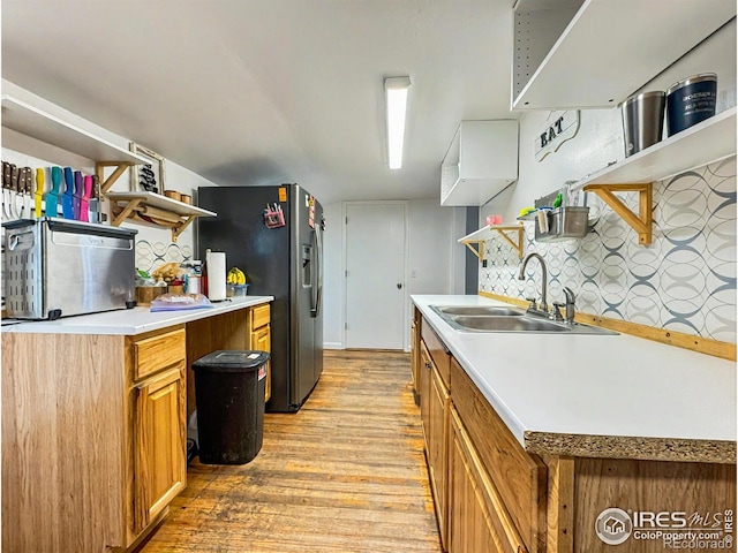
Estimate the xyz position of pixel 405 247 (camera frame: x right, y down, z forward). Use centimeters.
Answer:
(51, -41, 465)

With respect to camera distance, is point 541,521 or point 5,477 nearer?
point 541,521

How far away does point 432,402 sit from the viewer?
1.57m

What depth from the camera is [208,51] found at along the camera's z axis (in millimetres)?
1466

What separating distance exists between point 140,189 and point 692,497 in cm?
275

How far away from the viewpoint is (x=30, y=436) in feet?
4.05

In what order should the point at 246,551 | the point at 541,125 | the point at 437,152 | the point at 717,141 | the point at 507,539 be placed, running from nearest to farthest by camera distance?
the point at 507,539, the point at 717,141, the point at 246,551, the point at 541,125, the point at 437,152

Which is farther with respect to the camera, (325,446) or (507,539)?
(325,446)

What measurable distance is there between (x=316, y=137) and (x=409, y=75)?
3.22 feet

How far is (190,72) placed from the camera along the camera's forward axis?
5.26 feet

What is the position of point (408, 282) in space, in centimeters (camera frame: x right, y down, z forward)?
(56, 9, 466)

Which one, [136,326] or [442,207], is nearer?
[136,326]

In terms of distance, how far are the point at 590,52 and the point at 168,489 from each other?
222 centimetres

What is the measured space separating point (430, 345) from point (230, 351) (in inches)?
50.5

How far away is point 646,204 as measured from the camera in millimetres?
1133

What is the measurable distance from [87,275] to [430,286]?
3.80 meters

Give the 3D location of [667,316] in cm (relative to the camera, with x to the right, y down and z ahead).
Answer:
(95, 13, 106)

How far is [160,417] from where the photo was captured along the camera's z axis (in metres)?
1.37

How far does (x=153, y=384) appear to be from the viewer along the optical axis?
4.35ft

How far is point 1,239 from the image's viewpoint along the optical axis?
142 centimetres

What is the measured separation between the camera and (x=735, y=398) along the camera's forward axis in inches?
24.1

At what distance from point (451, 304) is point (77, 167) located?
239cm

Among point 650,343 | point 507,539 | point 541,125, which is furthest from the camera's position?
point 541,125
